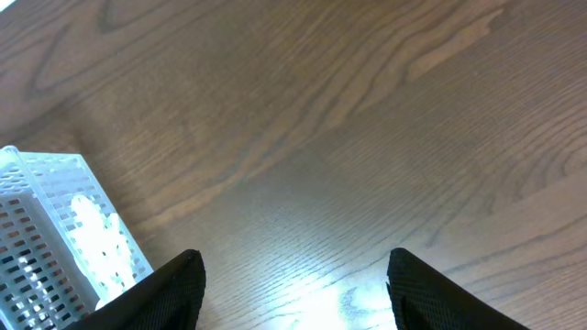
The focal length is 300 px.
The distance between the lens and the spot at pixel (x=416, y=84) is 33.5 centimeters.
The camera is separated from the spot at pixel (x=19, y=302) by 33.5 centimeters.
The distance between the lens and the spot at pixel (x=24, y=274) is 35.2 centimeters.
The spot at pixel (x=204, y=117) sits 36.5 centimeters from the camera.
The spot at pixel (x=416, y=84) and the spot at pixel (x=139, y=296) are 34.4 centimeters apart.
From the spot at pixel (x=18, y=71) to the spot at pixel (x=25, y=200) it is 17.0 centimeters.
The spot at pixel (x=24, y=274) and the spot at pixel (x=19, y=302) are 3.2 centimeters apart.
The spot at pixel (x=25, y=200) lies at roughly 39.2 centimeters from the camera.
